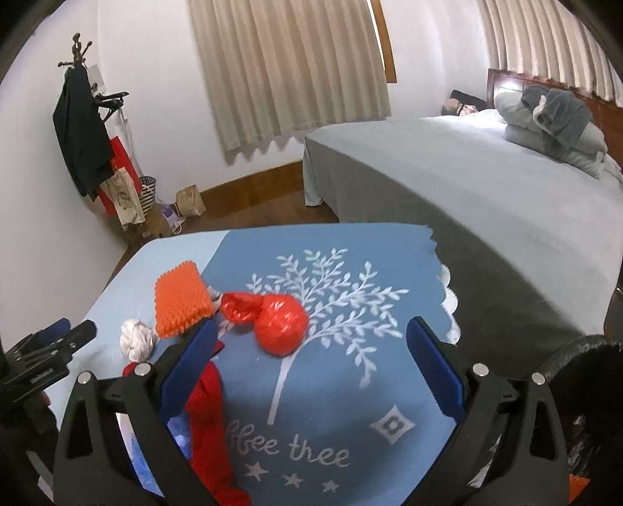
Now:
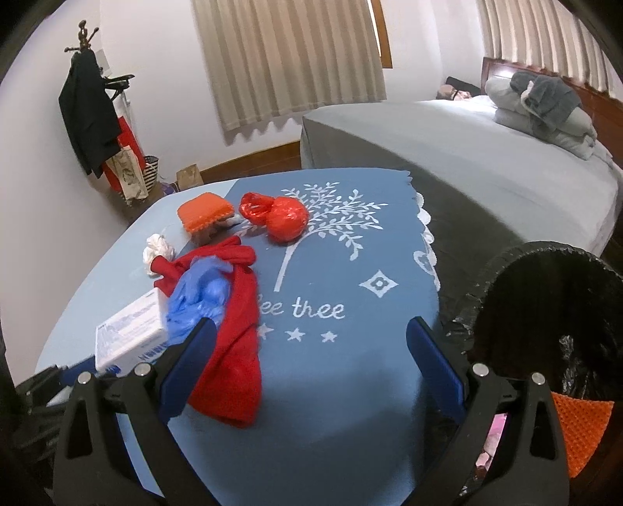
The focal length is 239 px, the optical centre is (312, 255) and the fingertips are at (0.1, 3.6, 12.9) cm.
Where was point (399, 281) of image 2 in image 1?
[417, 422]
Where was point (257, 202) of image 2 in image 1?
[242, 302]
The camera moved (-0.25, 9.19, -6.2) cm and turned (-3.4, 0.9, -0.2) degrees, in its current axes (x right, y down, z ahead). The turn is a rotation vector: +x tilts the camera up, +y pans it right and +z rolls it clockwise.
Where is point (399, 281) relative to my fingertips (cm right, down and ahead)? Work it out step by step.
Same point in image 1: (417, 422)
Lens distortion: too large to triangulate
Depth by eye ≈ 20.6 cm
Right of the camera ≈ 7.8 cm
Down from the camera ≈ 2.4 cm
From the fingertips = (right, down, depth) - fingertips = (7.8, 2.4, 20.6) - (0.1, 3.6, 12.9) = (7.7, -1.2, 7.7) cm
Between the fingers? no
